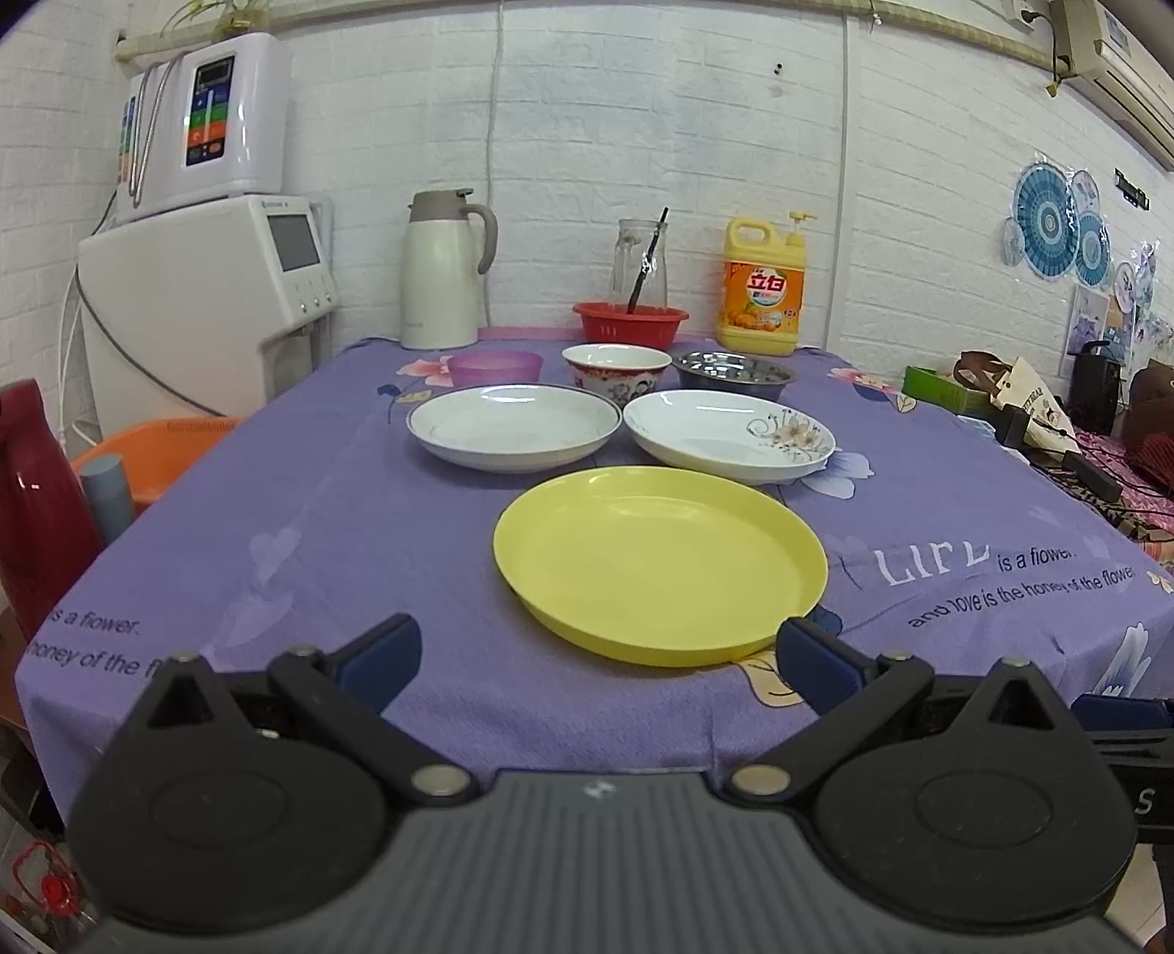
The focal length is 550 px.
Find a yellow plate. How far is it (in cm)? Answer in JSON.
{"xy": [658, 561], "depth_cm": 30.3}
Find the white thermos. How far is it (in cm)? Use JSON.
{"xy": [439, 271], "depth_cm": 75.5}
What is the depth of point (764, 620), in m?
0.256
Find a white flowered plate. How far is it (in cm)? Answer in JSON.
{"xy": [729, 434], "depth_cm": 48.8}
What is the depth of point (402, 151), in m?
0.771
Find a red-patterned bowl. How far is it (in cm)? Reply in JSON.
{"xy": [616, 370], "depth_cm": 50.7}
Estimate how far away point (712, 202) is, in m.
0.877
